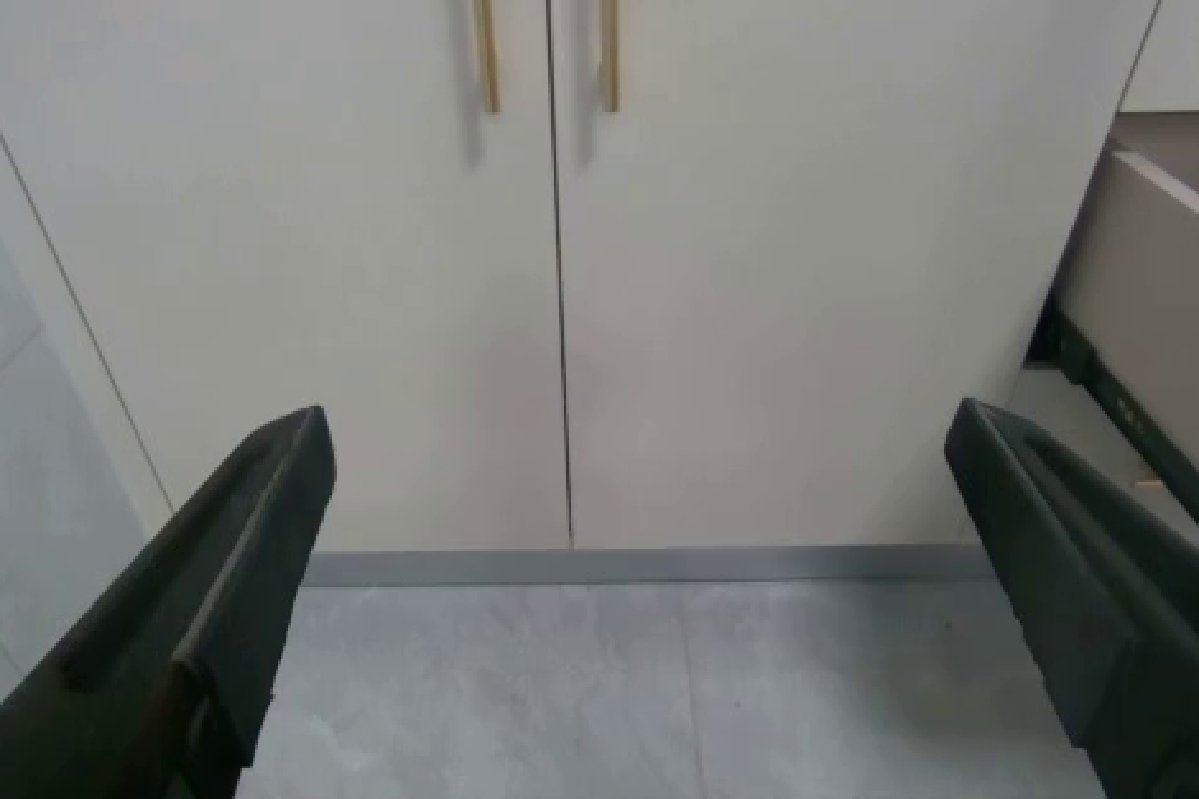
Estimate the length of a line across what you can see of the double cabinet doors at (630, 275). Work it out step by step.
True size ≈ 79.3 cm
Opposite edges: (67, 275), (1047, 275)
Size in the image = 1047 - 67 = 980 px
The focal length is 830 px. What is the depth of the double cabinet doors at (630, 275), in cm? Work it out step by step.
Distance = focal length * true size / size in the image = 830 * 79.3 / 980 = 67.2 cm
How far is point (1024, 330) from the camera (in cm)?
70.7
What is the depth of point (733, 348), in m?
0.719
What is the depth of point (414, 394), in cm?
74.3
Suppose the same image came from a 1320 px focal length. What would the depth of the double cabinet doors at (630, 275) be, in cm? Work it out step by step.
Distance = focal length * true size / size in the image = 1320 * 79.3 / 980 = 106.8 cm
